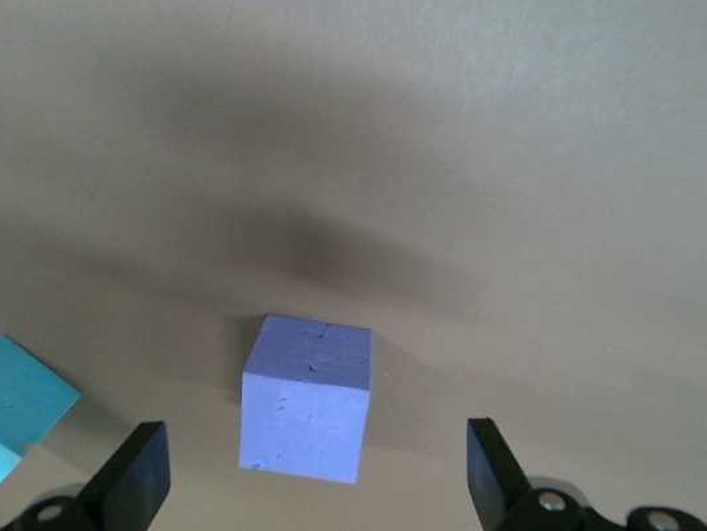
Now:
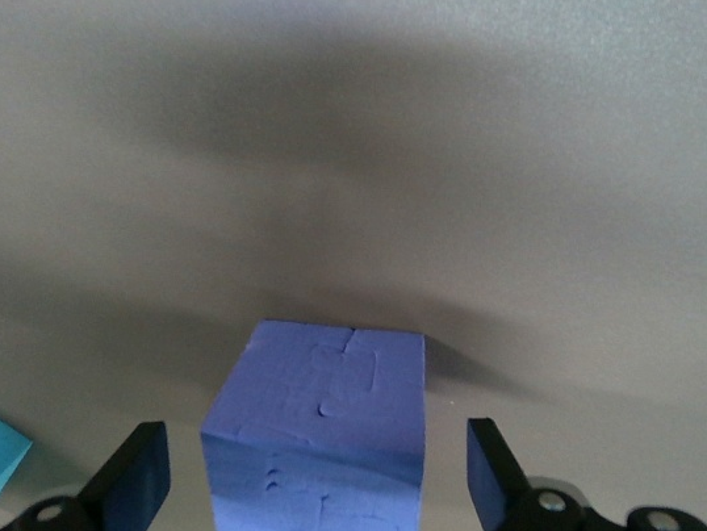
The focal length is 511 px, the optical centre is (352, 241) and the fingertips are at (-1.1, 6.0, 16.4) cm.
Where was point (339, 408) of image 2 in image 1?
[322, 366]
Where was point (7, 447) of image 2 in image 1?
[60, 398]
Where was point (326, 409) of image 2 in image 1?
[315, 366]
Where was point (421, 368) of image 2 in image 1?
[369, 349]
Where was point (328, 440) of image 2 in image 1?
[316, 382]
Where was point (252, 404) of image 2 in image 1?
[271, 361]
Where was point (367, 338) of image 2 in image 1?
[337, 330]
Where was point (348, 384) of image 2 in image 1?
[327, 354]
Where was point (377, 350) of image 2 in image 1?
[344, 337]
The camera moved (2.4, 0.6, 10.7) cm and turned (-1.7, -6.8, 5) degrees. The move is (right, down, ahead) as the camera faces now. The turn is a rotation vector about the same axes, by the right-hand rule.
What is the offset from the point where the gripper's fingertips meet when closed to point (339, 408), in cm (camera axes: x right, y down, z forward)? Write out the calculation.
Match in image 1: (322, 366)
Lens distortion: small
Corrected for the turn = (322, 366) rotated by (1.7, 6.8, -5) degrees = (393, 350)
Parallax in y = 350 − 408 = -58 px
Pixels from centre = 350 − 241 = 109 px
Depth = (focal length × move down − pixels from centre × move ahead) ÷ parallax = (511 × 0.6 − 109 × 10.7) ÷ (-58) = (306.6 − 1166.3) ÷ (-58) = -859.7 ÷ (-58) = 14.8 cm
Right of the camera = (x − centre x) × depth ÷ focal length = (339 − 352) × 14.8 ÷ 511 = -0.4 cm
Down from the camera = (y − centre y) × depth ÷ focal length = (408 − 241) × 14.8 ÷ 511 = 4.8 cm
From the fingertips = (right, down, depth) − fingertips = (-0.4, 4.8, 14.8) − (-1.1, 6.0, 16.4) = (0.7, -1.2, -1.6) cm
Between the fingers? maybe
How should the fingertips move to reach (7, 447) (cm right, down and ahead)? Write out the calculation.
Match in image 1: (60, 398)
Lens distortion: small
Corrected for the turn = (60, 398) rotated by (1.7, 6.8, -5) degrees = (151, 394)
Parallax in x = 151 − 7 = 144 px
Pixels from centre = 151 − 352 = -201 px
Depth = (focal length × move right − pixels from centre × move ahead) ÷ parallax = (511 × 2.4 − (-201) × 10.7) ÷ 144 = (1226.4 − (-2150.7)) ÷ 144 = 3377.1 ÷ 144 = 23.5 cm
Right of the camera ≈ -16.1 cm
Down from the camera ≈ 9.6 cm
From the fingertips = (right, down, depth) − fingertips = (-16.1, 9.6, 23.5) − (-1.1, 6.0, 16.4) = (-15.0, 3.6, 7.1) cm
Between the fingers? no
